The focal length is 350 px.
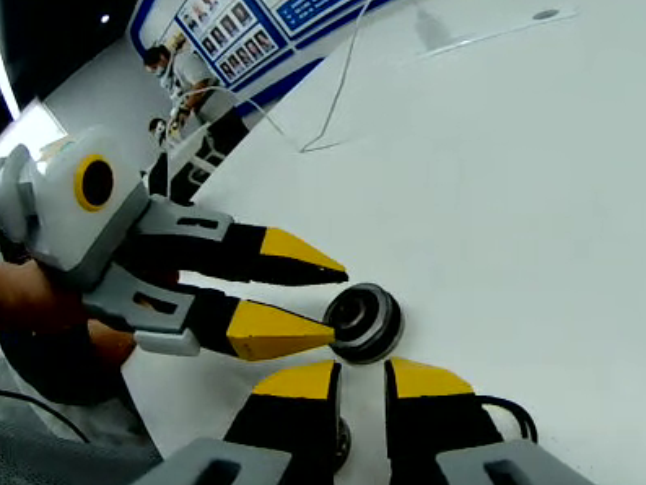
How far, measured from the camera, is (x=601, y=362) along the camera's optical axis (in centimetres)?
9.6

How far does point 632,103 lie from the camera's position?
14.9cm

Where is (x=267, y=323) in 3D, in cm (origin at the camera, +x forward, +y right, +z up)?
(14.9, -2.5, -3.6)

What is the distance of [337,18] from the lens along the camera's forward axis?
2.19 metres

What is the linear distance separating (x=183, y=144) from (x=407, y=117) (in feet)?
6.85

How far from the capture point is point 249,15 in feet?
8.25

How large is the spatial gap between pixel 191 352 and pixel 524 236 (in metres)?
0.18

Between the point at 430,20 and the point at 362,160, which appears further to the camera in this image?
the point at 430,20

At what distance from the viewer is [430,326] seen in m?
0.17

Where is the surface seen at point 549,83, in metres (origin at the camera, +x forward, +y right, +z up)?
(0.222, 0.190, 0.131)

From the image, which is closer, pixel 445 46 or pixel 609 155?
pixel 609 155

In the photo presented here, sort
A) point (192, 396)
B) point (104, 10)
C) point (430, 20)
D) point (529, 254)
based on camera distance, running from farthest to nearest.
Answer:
point (104, 10) > point (430, 20) > point (192, 396) > point (529, 254)

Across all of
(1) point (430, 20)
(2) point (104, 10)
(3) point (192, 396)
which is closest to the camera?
(3) point (192, 396)

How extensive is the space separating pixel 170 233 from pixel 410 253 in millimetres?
143

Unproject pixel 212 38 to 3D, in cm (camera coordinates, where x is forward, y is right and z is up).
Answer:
(295.1, -119.9, 202.7)

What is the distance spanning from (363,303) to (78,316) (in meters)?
0.17

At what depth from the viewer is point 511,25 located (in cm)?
34.5

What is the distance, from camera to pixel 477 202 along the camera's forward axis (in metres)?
0.20

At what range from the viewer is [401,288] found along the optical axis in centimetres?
19.4

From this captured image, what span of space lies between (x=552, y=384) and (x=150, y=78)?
16.651 feet

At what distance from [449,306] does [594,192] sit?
0.333 ft

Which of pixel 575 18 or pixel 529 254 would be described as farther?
pixel 575 18

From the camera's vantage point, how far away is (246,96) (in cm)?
344.9
